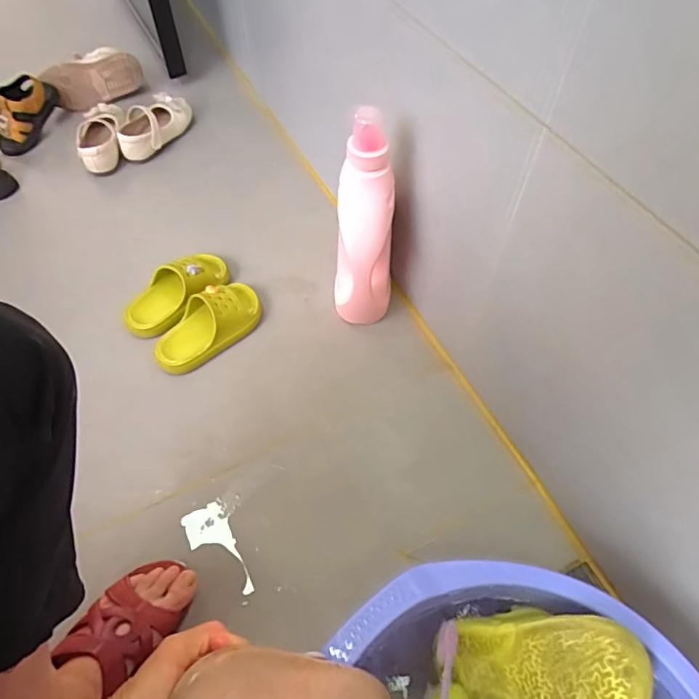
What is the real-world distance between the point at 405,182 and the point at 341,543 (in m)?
0.48

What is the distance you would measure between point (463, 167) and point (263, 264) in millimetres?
391

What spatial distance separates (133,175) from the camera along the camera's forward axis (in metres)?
0.99

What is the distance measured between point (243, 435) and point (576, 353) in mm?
426

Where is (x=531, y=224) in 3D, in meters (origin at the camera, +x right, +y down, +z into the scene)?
(0.177, -0.122, 0.495)

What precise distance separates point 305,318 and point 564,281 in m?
0.41

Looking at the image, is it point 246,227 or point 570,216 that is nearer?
point 570,216

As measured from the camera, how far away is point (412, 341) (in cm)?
75.2

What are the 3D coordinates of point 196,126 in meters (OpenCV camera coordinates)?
(-0.313, -0.458, 1.039)

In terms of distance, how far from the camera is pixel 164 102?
1.00 meters

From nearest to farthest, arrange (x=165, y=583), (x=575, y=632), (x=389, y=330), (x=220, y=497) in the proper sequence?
(x=575, y=632), (x=165, y=583), (x=220, y=497), (x=389, y=330)

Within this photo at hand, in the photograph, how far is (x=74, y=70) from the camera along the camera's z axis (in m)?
1.01

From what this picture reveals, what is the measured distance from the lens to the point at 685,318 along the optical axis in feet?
1.27

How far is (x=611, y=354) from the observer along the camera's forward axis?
0.45 metres

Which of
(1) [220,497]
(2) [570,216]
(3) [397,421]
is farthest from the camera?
(3) [397,421]

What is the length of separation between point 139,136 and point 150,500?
687 mm

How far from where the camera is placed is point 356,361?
747 millimetres

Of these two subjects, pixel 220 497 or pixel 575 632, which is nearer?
pixel 575 632

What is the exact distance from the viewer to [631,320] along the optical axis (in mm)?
424

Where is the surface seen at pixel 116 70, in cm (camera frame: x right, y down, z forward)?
(-48.4, -57.9, 105.5)

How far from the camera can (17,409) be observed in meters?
0.31

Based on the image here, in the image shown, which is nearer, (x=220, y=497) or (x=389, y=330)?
(x=220, y=497)

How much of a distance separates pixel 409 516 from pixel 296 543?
0.473ft
